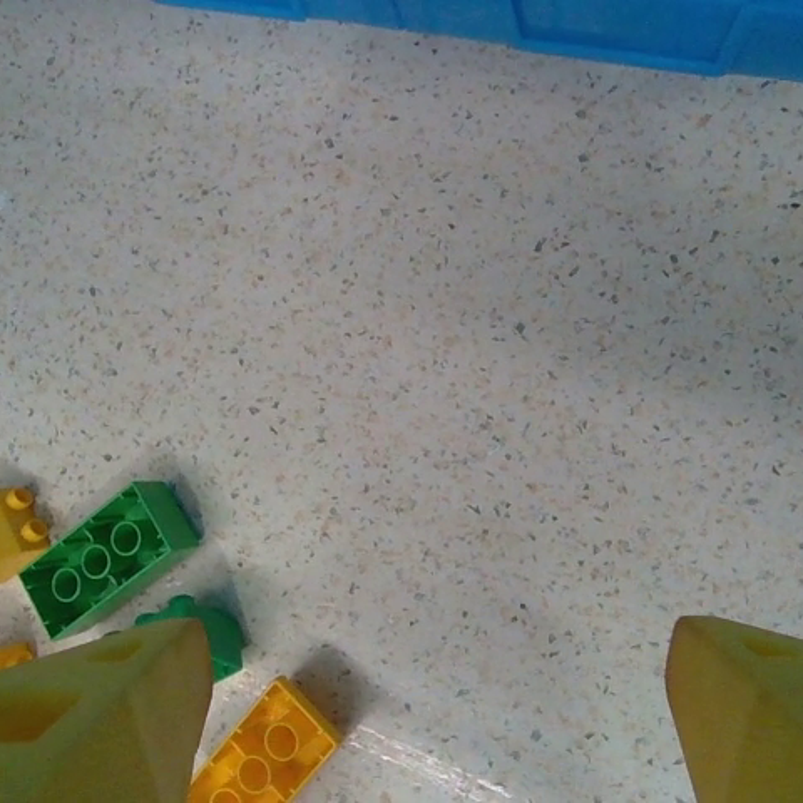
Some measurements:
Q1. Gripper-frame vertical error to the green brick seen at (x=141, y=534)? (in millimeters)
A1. Down: 79 mm

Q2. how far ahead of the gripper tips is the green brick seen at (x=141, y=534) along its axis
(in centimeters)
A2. Approx. 13.1 cm

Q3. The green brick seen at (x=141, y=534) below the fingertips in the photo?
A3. No

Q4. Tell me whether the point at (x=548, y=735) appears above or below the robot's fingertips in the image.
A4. Below

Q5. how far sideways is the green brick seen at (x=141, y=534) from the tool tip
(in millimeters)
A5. Left: 110 mm

